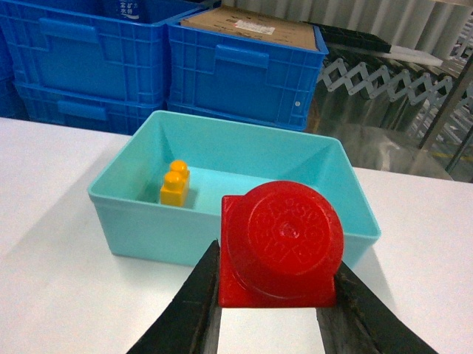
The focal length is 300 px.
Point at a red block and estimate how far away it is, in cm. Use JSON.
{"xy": [281, 254], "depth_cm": 7.0}
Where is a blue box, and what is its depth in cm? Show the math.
Location: (250, 80)
Edge pixels: (171, 75), (316, 79)
Apparent size = sqrt((316 - 171)^2 + (79 - 75)^2) = 145 px
Actual size ≈ 29.6 cm
Distance from the camera = focal length * actual size / apparent size = 300 * 29.6 / 145 = 61.2 cm
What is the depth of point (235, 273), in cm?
7.8
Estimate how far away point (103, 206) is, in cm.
30.4
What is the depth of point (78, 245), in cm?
36.6
